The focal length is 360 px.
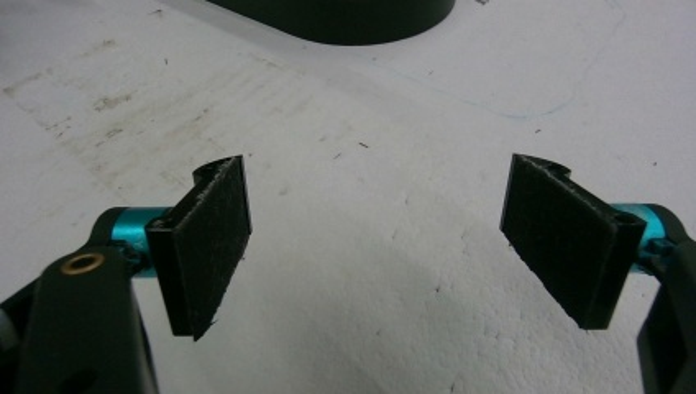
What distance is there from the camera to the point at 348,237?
14.9 cm

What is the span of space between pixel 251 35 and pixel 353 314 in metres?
0.215

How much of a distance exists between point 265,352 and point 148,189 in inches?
3.92

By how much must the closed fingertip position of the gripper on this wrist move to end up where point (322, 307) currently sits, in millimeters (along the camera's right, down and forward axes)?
(-18, 34, 18)

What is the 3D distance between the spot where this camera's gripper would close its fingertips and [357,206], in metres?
0.046

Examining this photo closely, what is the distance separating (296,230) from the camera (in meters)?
0.151

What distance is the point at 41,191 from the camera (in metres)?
0.172

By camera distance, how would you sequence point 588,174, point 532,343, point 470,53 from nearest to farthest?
point 532,343 → point 588,174 → point 470,53

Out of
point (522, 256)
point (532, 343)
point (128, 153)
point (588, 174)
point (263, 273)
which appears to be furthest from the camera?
point (128, 153)

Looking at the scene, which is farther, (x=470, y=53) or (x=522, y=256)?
(x=470, y=53)

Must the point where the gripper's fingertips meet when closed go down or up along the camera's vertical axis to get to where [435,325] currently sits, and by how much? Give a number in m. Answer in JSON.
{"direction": "down", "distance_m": 0.039}

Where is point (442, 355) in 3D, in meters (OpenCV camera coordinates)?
(0.032, 0.053, 0.119)

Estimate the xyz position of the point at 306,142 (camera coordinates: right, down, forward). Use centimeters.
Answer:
(-2.1, -2.8, 18.5)

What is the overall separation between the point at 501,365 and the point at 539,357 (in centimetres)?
1.3

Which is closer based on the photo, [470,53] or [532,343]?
[532,343]

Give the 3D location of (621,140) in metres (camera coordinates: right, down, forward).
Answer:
(0.136, -0.028, 0.176)

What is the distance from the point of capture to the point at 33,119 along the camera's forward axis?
207 mm

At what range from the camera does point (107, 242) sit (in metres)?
0.076

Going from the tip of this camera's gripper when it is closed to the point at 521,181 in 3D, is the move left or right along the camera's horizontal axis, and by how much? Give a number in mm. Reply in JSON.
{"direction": "right", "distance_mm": 39}

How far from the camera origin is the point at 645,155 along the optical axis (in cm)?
16.9

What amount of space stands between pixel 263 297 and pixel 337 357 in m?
0.035

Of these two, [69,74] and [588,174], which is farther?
[69,74]

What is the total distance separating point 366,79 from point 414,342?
6.05 inches

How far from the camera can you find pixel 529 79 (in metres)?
0.209

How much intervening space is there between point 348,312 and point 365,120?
105 mm

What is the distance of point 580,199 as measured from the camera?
77 mm

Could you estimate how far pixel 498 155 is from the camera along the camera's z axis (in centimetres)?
17.3
